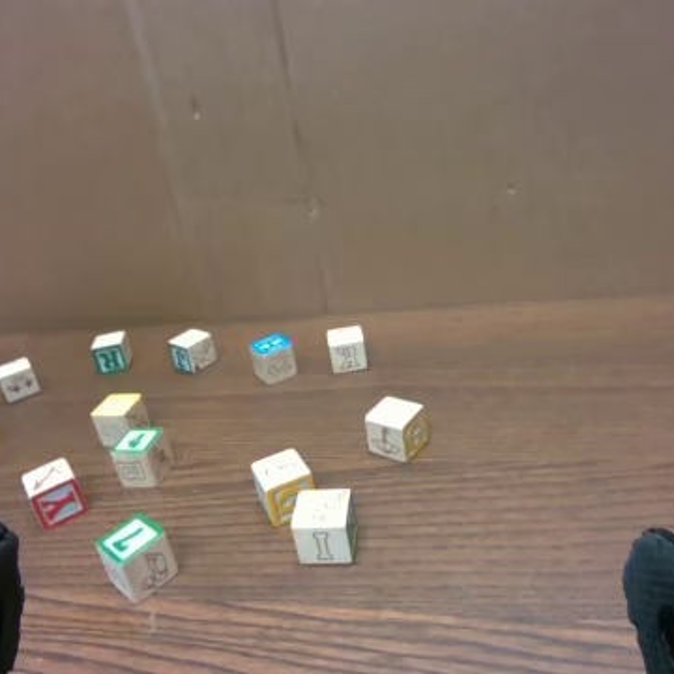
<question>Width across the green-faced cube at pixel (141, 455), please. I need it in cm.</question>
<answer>about 4.2 cm</answer>
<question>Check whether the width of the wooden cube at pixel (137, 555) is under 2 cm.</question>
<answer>no</answer>
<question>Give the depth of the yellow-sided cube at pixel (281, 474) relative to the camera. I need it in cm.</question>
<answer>about 37.0 cm</answer>
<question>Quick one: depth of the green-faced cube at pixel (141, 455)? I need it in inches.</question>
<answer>about 16.4 in</answer>
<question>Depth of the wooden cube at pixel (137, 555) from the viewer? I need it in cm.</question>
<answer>about 32.8 cm</answer>
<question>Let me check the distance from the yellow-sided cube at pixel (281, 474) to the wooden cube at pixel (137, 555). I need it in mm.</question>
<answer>about 92 mm</answer>
